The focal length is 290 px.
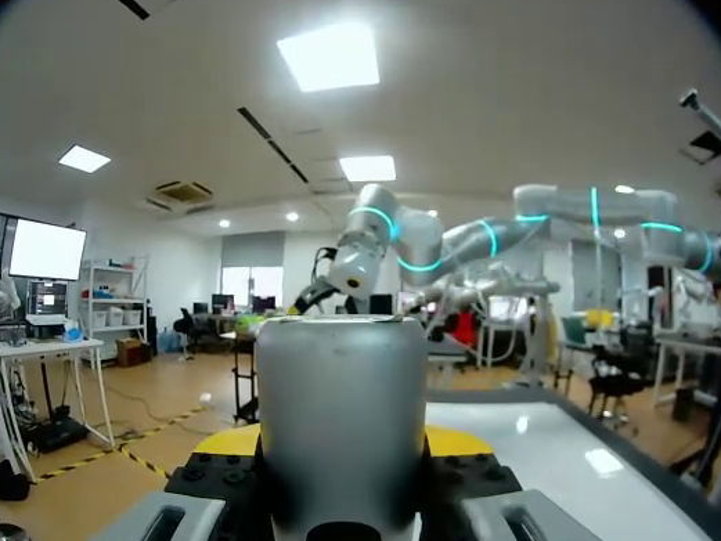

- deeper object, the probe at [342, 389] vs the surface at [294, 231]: The surface at [294, 231].
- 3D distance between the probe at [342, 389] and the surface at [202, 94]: 8.4 ft.
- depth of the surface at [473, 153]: 9.4 ft.
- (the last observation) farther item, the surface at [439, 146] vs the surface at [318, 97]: The surface at [439, 146].
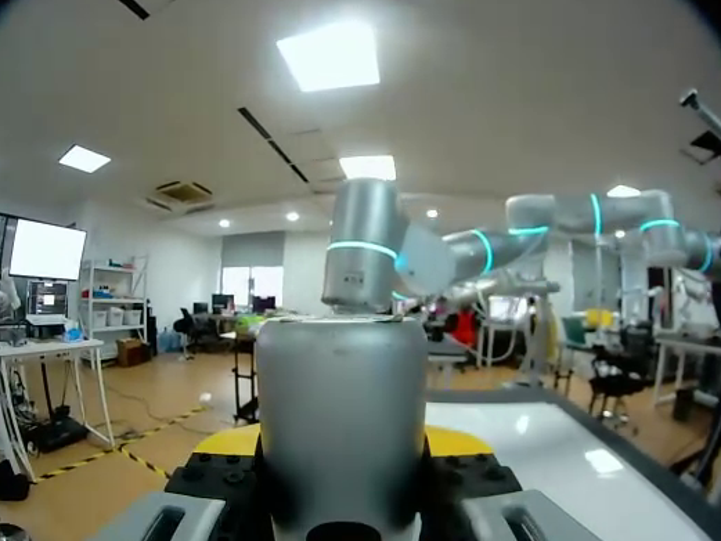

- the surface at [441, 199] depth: 13.5 ft.
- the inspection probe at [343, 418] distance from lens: 0.2 ft.
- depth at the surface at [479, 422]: 1.8 ft.
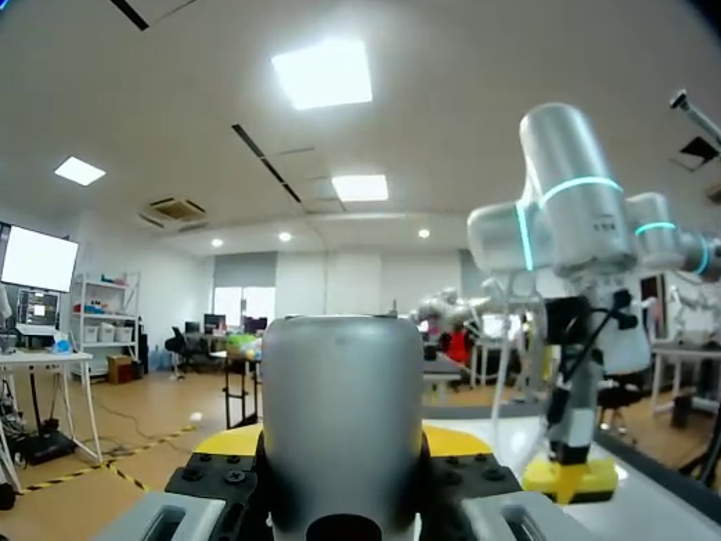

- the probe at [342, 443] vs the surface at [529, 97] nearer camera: The probe at [342, 443].
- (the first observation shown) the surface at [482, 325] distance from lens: 14.0 ft.
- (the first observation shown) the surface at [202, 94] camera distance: 5.8 ft.
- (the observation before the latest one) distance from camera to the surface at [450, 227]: 16.8 ft.
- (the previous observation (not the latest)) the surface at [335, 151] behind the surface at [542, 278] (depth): 3.7 ft.
